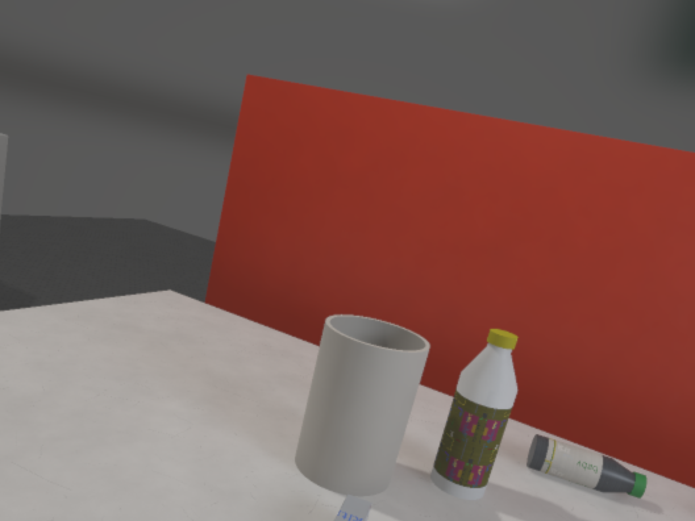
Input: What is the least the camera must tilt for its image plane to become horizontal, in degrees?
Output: approx. 82°
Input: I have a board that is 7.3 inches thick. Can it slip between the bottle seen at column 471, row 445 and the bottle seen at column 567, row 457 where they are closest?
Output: nope
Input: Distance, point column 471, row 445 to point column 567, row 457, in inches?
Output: approx. 7.2 inches
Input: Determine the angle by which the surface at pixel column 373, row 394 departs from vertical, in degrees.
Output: approx. 1°
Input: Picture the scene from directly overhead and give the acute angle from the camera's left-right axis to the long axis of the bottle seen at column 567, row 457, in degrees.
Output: approx. 15°
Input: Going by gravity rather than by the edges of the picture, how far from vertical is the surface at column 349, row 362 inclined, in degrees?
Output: approx. 0°
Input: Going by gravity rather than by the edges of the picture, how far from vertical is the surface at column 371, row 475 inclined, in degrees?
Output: approx. 1°
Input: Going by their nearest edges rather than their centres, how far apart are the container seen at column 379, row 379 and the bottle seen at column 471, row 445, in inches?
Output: approx. 2.0 inches
